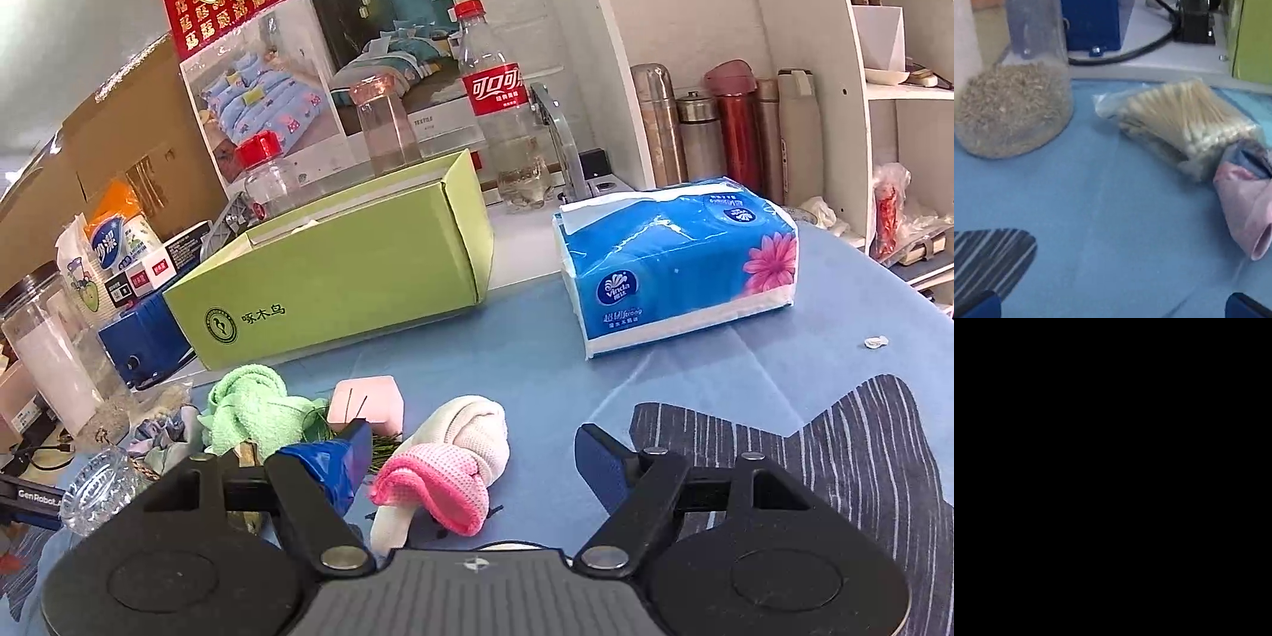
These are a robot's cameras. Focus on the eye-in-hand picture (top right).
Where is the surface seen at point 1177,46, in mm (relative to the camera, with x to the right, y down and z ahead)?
(57, -102, 295)

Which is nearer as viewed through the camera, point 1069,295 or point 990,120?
point 1069,295

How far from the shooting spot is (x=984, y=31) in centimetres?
16.6

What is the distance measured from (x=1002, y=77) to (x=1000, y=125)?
0.034 metres

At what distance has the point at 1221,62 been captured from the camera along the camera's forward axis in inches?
10.81

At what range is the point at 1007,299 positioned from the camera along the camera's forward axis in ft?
0.521

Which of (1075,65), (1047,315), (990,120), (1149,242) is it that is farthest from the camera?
(1075,65)

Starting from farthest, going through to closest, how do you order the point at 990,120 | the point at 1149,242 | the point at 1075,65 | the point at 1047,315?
the point at 1075,65 → the point at 990,120 → the point at 1149,242 → the point at 1047,315

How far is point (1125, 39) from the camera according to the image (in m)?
0.305

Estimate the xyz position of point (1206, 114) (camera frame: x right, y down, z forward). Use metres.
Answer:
(0.056, -0.028, 0.203)

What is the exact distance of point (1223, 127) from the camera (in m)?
0.194

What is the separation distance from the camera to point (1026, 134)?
0.220 m

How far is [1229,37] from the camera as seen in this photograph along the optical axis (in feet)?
0.888

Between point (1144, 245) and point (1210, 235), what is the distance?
0.036 m

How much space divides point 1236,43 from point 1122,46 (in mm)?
102

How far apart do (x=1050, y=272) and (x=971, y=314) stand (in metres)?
0.068

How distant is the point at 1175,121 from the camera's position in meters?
0.200

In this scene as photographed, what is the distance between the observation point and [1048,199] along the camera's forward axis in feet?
0.663

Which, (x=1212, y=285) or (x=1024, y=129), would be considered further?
(x=1024, y=129)

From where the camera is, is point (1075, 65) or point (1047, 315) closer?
point (1047, 315)

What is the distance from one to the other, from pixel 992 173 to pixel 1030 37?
9.2 centimetres

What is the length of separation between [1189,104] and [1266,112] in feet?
0.272

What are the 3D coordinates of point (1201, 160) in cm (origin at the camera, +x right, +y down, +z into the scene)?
(5.1, 0.0, 19.3)
